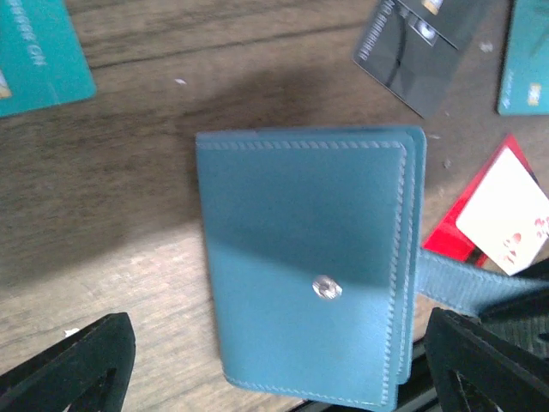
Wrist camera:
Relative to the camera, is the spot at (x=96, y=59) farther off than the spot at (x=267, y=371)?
no

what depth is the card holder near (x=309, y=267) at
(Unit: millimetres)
around 117 millimeters

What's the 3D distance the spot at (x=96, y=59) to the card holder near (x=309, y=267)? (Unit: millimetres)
around 99 millimeters

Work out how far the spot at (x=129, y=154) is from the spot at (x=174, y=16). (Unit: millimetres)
around 49 millimeters

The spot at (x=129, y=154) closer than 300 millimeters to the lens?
yes

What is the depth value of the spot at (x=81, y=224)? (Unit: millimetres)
around 119 millimeters

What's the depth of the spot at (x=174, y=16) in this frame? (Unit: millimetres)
around 114 millimeters

